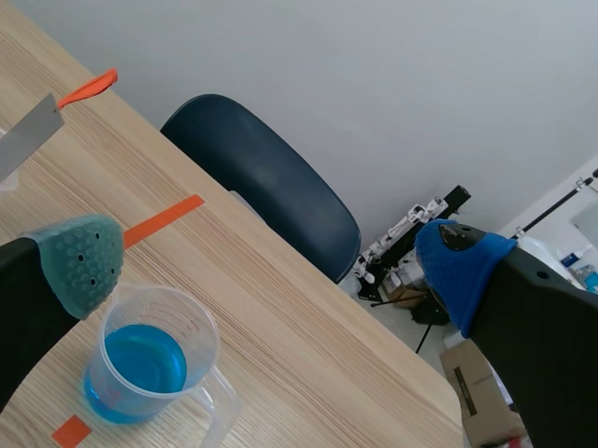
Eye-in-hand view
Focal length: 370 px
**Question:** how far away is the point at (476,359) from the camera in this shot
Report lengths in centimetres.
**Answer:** 193.8 cm

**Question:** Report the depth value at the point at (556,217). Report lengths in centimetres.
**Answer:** 219.9 cm

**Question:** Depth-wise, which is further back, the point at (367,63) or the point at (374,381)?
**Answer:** The point at (367,63)

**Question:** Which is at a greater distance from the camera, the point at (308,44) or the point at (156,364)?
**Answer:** The point at (308,44)

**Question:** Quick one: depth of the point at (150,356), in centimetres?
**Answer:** 33.0 cm

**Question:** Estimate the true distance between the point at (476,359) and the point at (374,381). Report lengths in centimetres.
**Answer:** 171.8 cm

